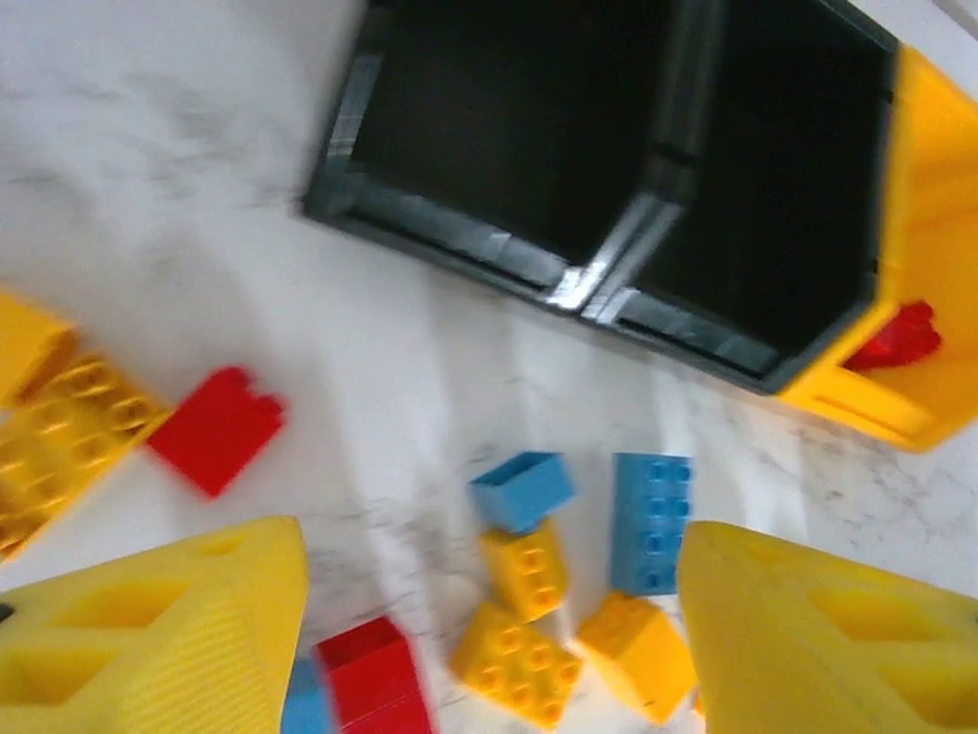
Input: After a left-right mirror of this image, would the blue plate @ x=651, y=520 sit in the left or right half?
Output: Left.
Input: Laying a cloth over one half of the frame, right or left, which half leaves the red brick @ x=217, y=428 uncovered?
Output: Right.
